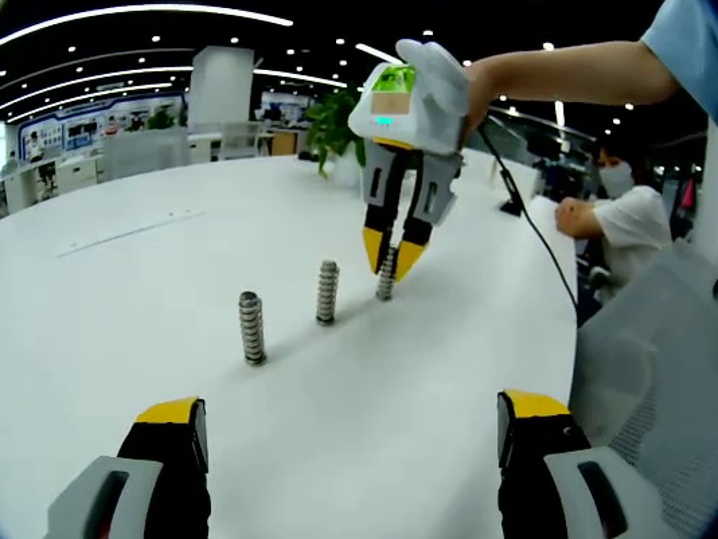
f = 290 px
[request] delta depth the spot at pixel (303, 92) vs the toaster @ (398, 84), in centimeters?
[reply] I don't see the toaster anywhere in the frame.
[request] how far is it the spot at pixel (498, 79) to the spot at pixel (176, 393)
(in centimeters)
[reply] ~37.4 cm
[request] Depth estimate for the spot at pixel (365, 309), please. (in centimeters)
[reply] It's about 27.9 cm away.
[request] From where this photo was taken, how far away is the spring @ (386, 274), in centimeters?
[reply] The camera is 28.7 cm from the spring @ (386, 274).
